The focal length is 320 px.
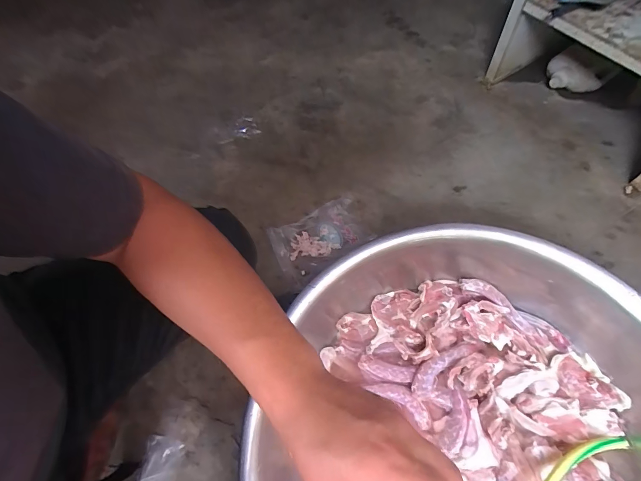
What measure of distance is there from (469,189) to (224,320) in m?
0.958

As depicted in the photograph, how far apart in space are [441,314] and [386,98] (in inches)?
33.37

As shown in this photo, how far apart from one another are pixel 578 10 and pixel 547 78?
0.858ft

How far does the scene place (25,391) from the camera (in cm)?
23.4

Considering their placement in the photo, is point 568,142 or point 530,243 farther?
point 568,142

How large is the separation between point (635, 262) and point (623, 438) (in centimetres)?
48.3

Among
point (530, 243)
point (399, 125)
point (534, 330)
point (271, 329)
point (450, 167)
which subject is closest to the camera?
point (271, 329)

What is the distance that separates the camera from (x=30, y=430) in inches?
9.80

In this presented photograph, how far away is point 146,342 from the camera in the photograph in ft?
1.501

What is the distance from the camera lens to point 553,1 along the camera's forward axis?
3.512 feet

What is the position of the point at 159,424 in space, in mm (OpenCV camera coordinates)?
(-374, 426, 748)

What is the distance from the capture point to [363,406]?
8.99 inches

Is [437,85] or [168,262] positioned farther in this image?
[437,85]

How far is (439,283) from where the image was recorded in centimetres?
76.3

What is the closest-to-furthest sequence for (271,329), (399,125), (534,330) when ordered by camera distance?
(271,329)
(534,330)
(399,125)

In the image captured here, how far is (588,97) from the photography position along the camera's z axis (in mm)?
1217

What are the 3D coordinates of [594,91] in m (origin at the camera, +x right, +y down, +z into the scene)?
(1.049, -0.568, 1.233)

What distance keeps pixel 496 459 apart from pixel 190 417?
65.3cm

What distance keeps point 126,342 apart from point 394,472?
0.404 m

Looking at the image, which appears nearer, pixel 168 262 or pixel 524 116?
pixel 168 262

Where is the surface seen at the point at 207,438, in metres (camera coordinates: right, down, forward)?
(-0.253, 0.441, 0.720)

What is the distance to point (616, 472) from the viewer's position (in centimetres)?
60.0

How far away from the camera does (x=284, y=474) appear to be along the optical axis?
0.669 metres
